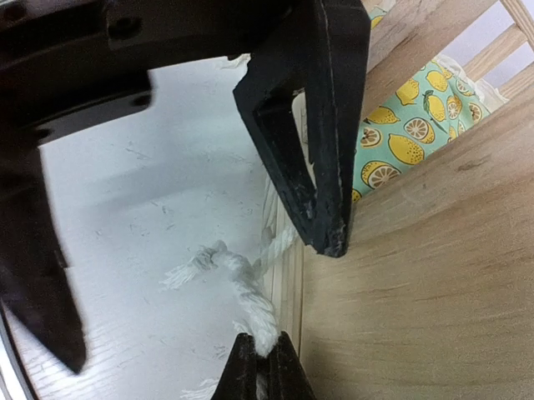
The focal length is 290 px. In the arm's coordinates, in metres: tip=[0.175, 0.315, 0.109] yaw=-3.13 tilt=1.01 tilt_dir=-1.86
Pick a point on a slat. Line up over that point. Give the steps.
Slat: at (488, 57)
Spot straight below the gripper: (193, 341)
Gap right in the image: about 0.298 m
Gap up in the image: about 0.297 m
Image right, in the arm's axes = (cos(yaw), sin(yaw)) = (cos(-3.13), sin(-3.13)) = (-1.000, -0.012)
Image up, in the arm's axes = (-sin(yaw), cos(yaw)) = (0.012, -1.000)
Move = gap right * image right + gap up * image up = 0.298 * (-1.000, -0.012) + 0.297 * (0.012, -1.000) = (-0.294, -0.301) m
New position = tip + move = (0.175, 0.315) + (-0.294, -0.301) = (-0.119, 0.014) m
Length of the move = sqrt((-0.294)^2 + (-0.301)^2) = 0.421 m
Lined up already (within 0.02 m)? 0.421 >= 0.02, so no
